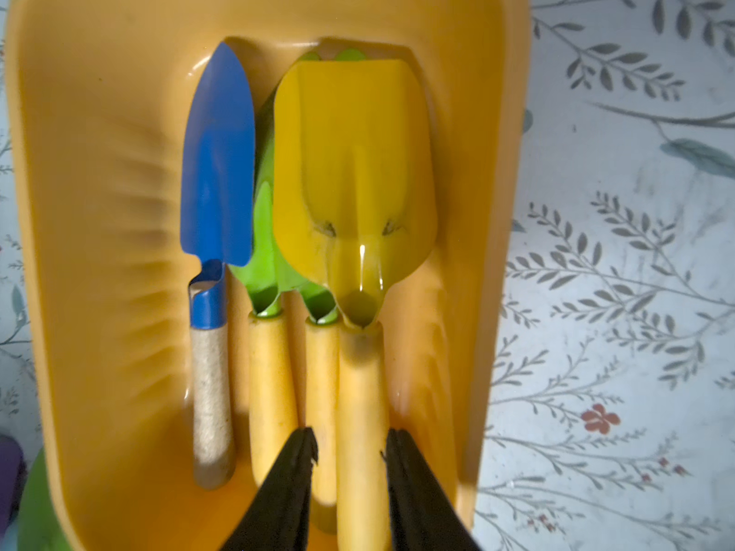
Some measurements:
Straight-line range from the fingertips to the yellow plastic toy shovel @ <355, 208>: 3 in.
